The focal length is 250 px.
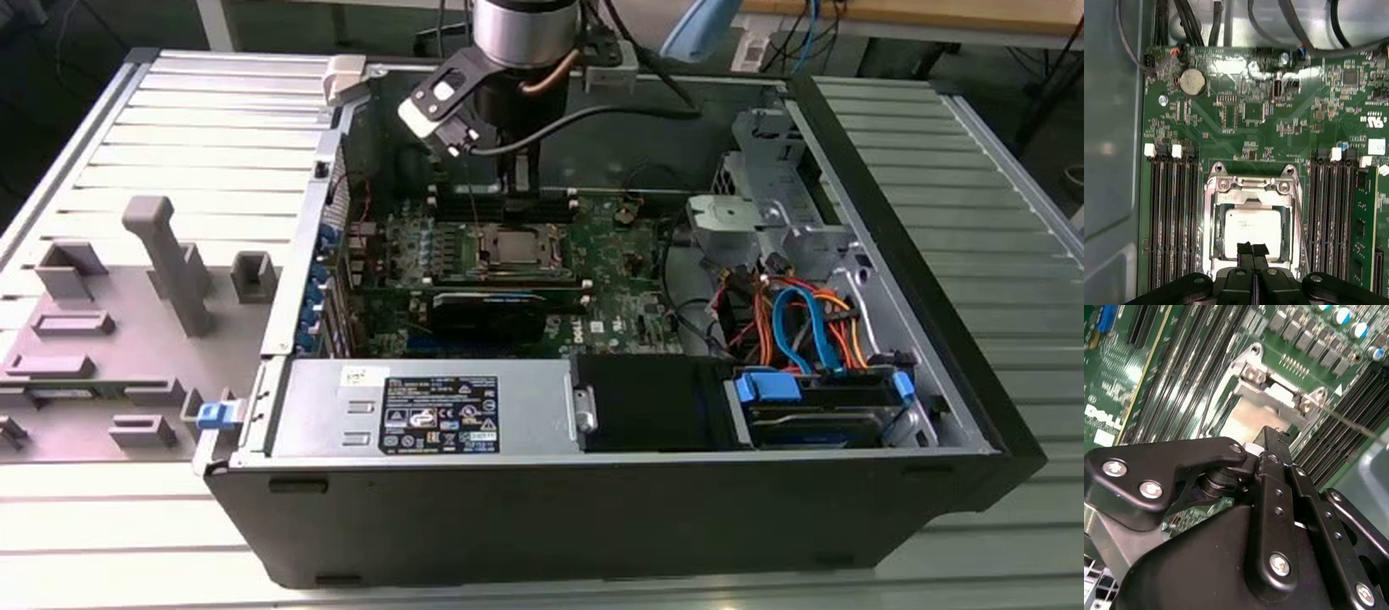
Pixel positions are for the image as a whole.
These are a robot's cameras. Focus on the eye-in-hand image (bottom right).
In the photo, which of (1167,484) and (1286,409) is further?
(1286,409)

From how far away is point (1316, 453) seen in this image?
0.200 meters

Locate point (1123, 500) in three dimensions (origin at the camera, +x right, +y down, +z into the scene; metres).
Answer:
(-0.029, 0.011, 0.066)

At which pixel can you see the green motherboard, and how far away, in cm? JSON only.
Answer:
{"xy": [1090, 380], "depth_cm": 17.7}

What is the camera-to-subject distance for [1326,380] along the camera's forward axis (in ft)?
0.563

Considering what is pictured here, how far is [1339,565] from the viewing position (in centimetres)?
7.0

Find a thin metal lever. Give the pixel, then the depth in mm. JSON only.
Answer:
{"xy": [1349, 424], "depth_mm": 187}

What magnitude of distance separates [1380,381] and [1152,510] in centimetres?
17.1

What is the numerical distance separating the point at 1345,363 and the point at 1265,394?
5.6 centimetres

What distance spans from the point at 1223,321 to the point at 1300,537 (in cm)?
13.5

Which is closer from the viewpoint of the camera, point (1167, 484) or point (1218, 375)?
point (1167, 484)

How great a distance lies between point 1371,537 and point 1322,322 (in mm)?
129

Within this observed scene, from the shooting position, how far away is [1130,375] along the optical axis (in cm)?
17.5

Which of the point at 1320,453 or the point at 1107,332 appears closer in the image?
the point at 1107,332

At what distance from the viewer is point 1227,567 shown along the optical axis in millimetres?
64

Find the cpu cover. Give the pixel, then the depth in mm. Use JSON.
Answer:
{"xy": [1270, 393], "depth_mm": 166}

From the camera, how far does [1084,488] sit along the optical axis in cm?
7.0

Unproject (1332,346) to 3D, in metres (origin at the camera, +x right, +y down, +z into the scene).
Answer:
(0.063, -0.073, 0.159)

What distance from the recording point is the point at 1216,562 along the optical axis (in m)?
0.064

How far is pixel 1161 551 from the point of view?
0.061 m
